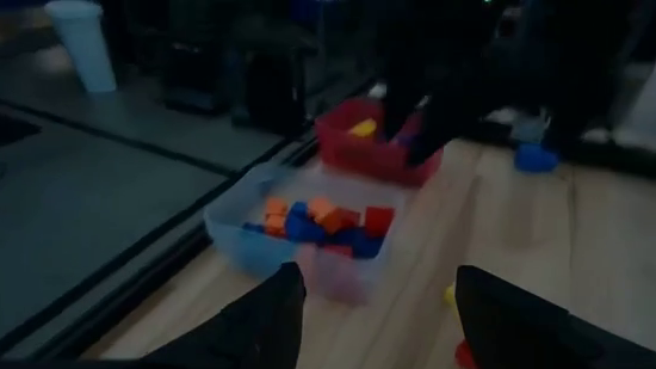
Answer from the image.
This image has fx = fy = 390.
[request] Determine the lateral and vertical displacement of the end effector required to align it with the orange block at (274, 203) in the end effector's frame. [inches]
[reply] 4.0 inches to the left and 3.4 inches down
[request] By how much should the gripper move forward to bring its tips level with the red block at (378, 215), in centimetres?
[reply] 29.0 centimetres
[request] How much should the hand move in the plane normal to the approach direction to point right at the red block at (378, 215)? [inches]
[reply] 0.7 inches to the right and 3.2 inches down
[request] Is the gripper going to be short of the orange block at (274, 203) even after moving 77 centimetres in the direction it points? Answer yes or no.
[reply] no
